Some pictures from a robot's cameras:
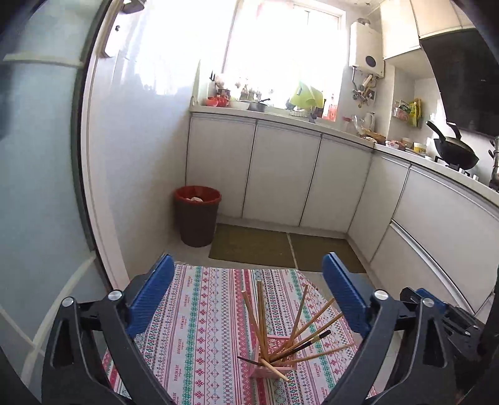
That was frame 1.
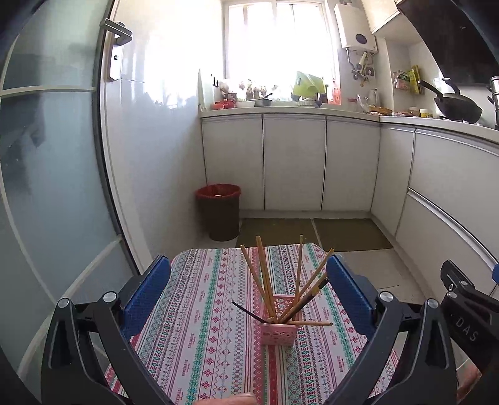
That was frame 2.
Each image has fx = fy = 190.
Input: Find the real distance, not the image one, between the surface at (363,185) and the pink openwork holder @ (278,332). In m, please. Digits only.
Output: 1.207
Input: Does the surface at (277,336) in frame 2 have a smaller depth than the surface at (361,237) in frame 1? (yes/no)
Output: Yes.
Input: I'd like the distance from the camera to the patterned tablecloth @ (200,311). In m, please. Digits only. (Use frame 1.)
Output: 0.430
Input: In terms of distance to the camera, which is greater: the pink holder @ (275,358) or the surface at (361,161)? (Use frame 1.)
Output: surface at (361,161)
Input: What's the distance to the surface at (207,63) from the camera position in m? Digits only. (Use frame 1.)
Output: 1.014
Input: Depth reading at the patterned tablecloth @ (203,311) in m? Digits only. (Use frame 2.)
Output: 0.412
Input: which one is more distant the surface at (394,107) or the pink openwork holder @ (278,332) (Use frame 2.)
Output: surface at (394,107)
